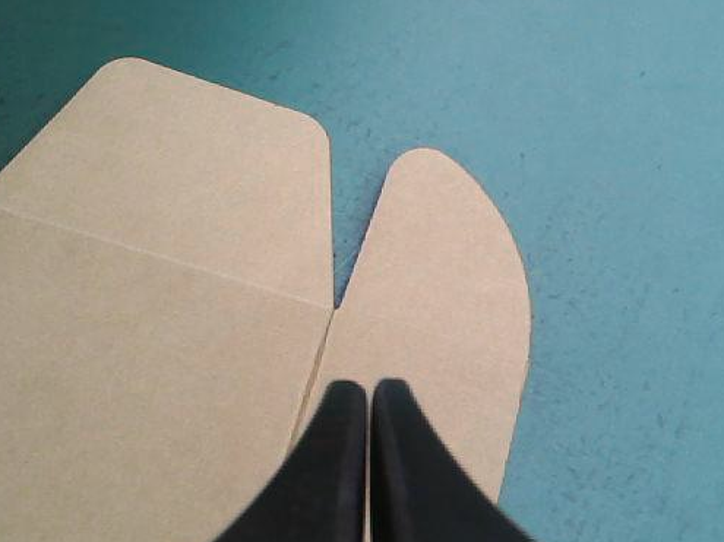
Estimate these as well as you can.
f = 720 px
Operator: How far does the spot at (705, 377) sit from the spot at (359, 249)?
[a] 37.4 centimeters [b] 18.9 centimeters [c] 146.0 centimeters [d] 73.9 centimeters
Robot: [b] 18.9 centimeters
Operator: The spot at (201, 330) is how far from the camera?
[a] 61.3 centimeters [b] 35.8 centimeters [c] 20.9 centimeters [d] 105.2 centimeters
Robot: [b] 35.8 centimeters
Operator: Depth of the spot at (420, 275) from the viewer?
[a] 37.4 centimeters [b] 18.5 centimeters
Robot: [a] 37.4 centimeters
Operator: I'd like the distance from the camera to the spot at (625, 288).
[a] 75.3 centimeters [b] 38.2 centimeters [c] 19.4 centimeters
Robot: [b] 38.2 centimeters
